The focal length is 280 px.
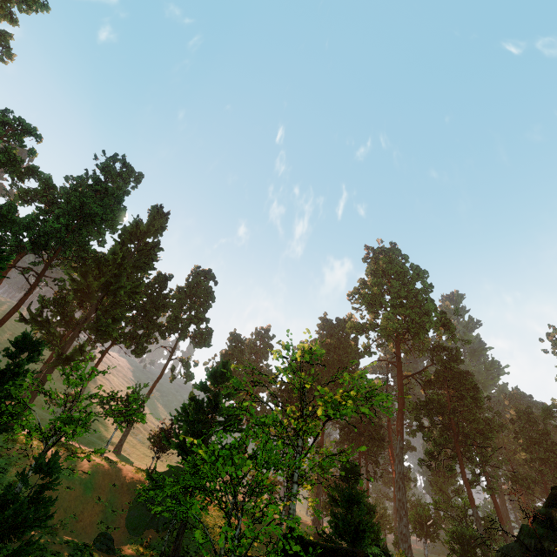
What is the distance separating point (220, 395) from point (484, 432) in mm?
39651

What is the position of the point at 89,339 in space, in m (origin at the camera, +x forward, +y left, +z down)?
(37.50, 25.49, 8.26)

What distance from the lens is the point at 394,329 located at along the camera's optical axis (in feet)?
144

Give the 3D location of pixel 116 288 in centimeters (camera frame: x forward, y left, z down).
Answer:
(3397, 1980, 122)

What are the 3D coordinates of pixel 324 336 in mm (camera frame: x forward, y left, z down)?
(60375, -9905, 12547)

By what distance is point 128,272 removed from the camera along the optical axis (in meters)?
40.4

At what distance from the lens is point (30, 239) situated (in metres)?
30.7

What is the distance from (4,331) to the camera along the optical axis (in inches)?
2240

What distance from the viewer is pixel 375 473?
152ft

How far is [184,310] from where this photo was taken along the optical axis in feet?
144

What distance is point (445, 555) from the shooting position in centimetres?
6091

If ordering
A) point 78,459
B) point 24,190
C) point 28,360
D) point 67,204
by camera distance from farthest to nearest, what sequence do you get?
point 24,190, point 67,204, point 78,459, point 28,360

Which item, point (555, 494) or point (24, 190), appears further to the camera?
point (24, 190)

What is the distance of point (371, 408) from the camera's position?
2079 inches

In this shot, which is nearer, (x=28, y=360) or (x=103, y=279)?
(x=28, y=360)

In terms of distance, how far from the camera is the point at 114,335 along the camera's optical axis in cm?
3344

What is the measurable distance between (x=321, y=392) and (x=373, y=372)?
62.7 meters

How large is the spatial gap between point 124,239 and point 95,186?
8.02 metres

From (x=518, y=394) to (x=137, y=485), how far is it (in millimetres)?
76020

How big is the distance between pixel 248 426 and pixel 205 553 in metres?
13.2

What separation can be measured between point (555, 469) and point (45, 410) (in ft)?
247

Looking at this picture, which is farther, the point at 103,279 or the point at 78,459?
the point at 103,279

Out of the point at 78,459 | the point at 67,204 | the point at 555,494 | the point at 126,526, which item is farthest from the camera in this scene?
the point at 67,204
